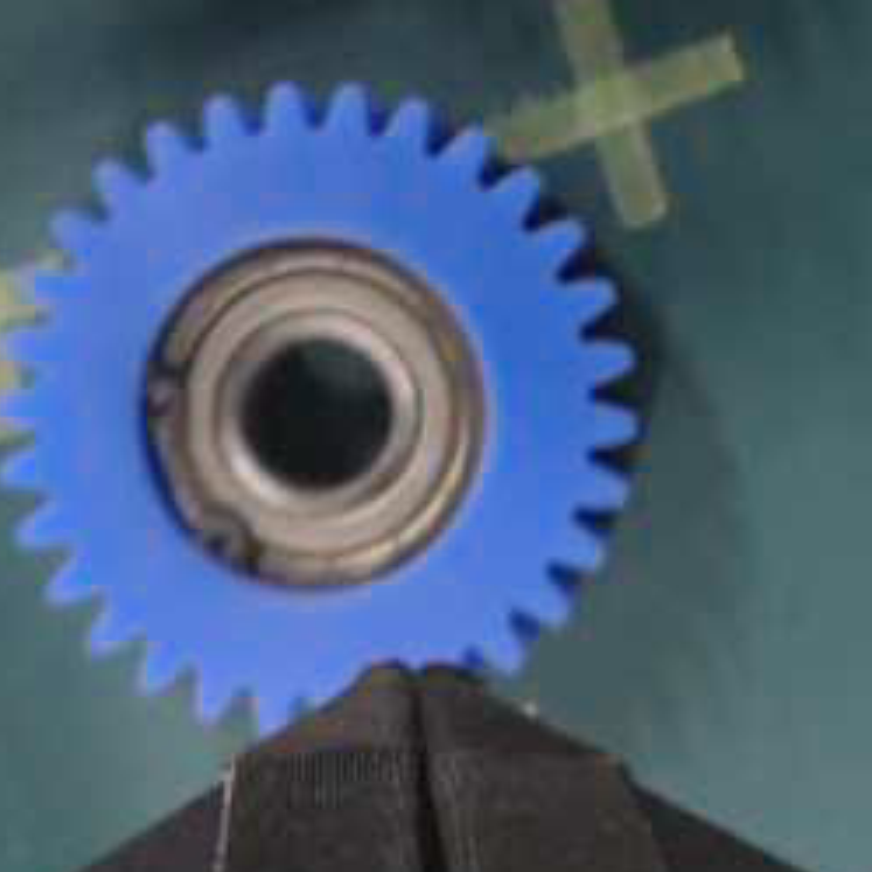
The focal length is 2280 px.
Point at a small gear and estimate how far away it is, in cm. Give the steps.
Position in the image: (320, 407)
Endpoints: (0, 471), (592, 330)
Apparent size = sqrt((592 - 0)^2 + (471 - 330)^2) = 609 px
Physical size: about 5.9 cm
Depth = focal length * physical size / apparent size = 2280 * 5.9 / 609 = 22.1 cm
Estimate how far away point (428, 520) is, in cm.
22.1
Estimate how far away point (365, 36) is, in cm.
22.9
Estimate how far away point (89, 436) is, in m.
0.22
